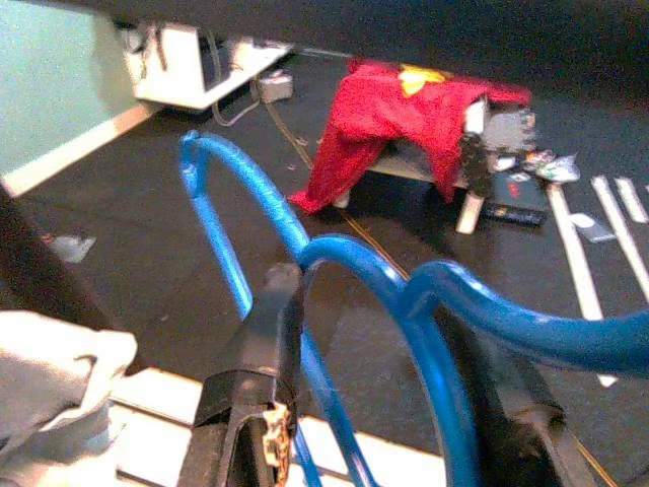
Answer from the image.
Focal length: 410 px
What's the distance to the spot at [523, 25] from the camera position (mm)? The range from the camera to the spot at [523, 25] is 62 mm.
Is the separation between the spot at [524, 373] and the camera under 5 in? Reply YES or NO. YES
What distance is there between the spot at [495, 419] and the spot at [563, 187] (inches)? Taking depth into account, the spot at [495, 419] and the spot at [563, 187] are 69.7 in apart.
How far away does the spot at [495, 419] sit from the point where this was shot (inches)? From where the picture was taken, the spot at [495, 419] is about 2.5 in away.
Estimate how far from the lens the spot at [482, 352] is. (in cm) The estimated depth of the spot at [482, 352] from the camera is 7.0 cm.
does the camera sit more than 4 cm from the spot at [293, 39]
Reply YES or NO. YES
